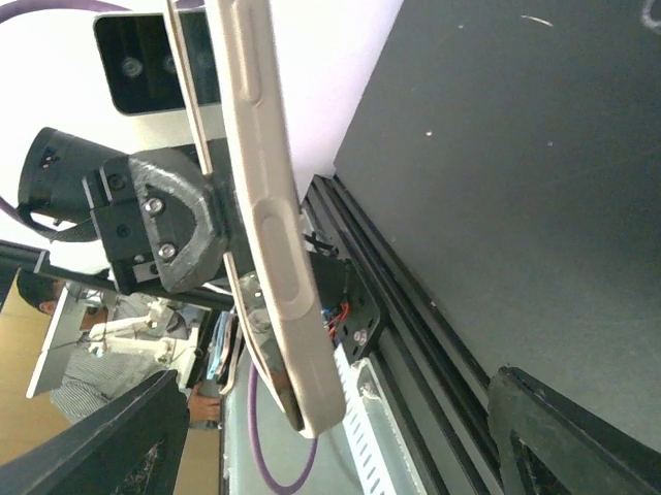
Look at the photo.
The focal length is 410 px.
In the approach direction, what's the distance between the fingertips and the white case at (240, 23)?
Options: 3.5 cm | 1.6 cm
1.6 cm
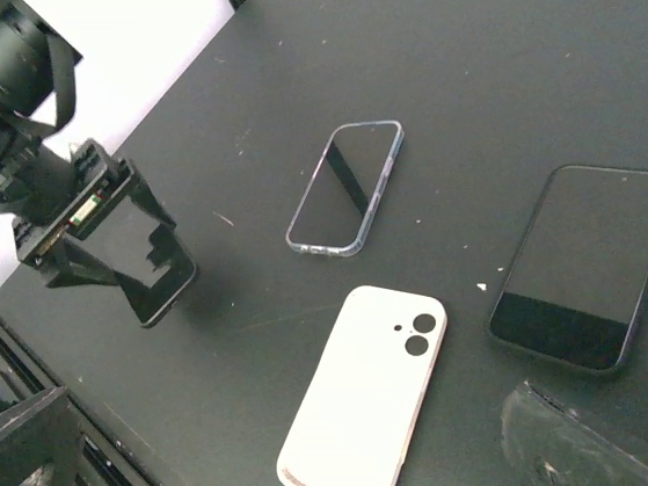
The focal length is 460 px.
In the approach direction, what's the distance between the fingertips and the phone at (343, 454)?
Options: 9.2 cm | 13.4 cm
13.4 cm
